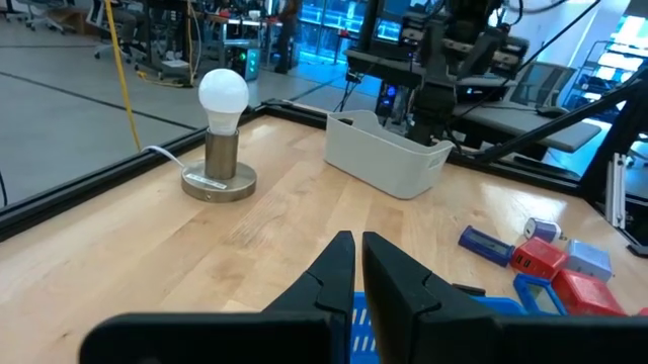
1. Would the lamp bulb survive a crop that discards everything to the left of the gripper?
no
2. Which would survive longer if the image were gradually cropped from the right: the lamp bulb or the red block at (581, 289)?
the lamp bulb
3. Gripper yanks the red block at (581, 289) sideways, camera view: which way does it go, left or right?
left
